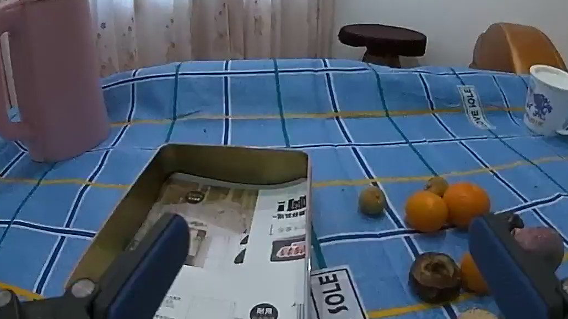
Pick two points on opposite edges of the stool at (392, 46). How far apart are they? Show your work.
True size ≈ 57.8 cm
Edges: (338, 37), (424, 52)
Size in the image = sqrt((424 - 338)^2 + (52 - 37)^2) = 87 px
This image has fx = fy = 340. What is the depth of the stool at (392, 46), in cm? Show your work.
Distance from the camera = focal length * true size / size in the image = 340 * 57.8 / 87 = 225.9 cm
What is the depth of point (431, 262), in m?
0.218
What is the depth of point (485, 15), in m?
2.278
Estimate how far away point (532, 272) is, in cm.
6.9
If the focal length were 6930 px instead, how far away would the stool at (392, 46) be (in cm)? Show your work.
Distance from the camera = focal length * true size / size in the image = 6930 * 57.8 / 87 = 4604.1 cm
